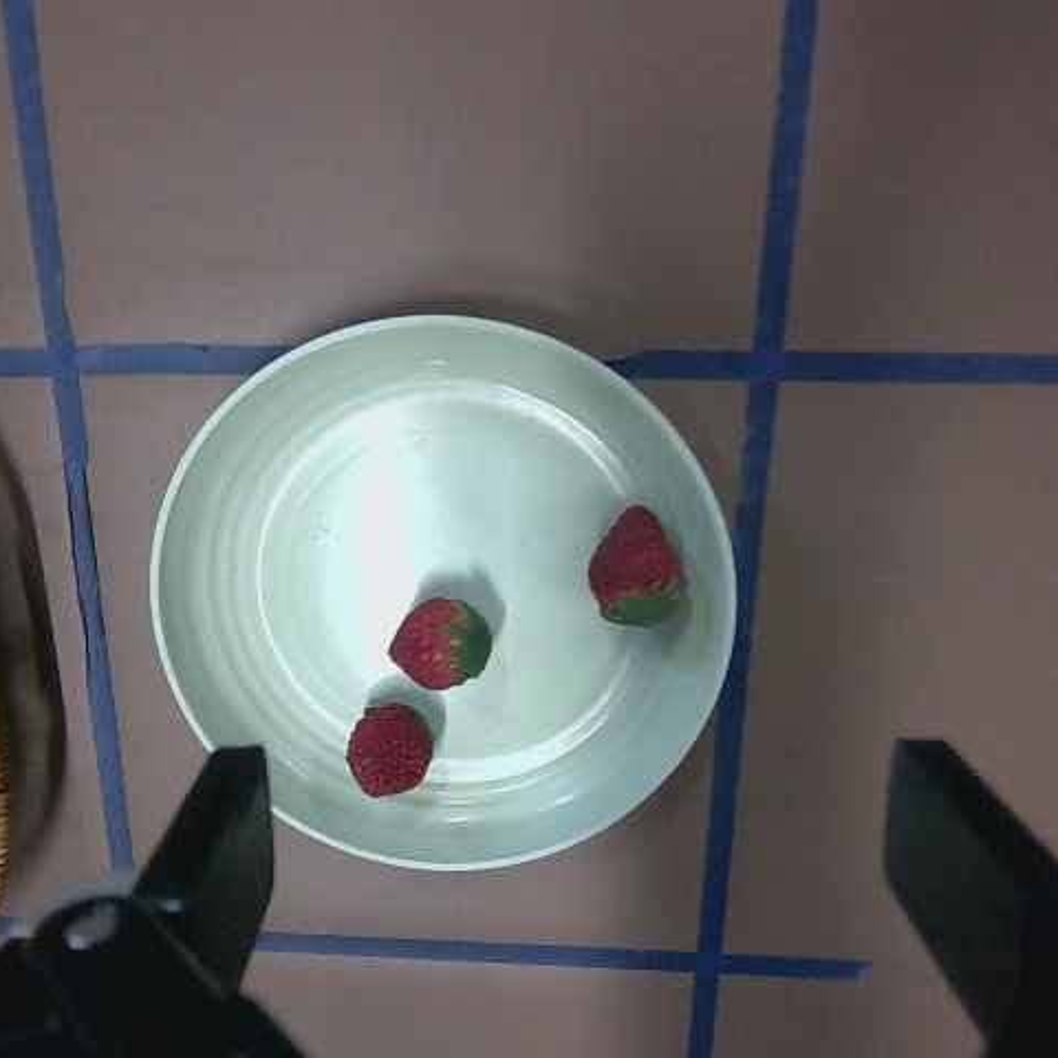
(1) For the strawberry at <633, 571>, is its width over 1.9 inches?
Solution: no
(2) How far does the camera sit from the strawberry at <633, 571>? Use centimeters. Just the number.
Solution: 32.6
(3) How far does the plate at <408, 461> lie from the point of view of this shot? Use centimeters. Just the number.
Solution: 34.7
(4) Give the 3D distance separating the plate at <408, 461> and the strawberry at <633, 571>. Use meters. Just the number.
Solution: 0.084
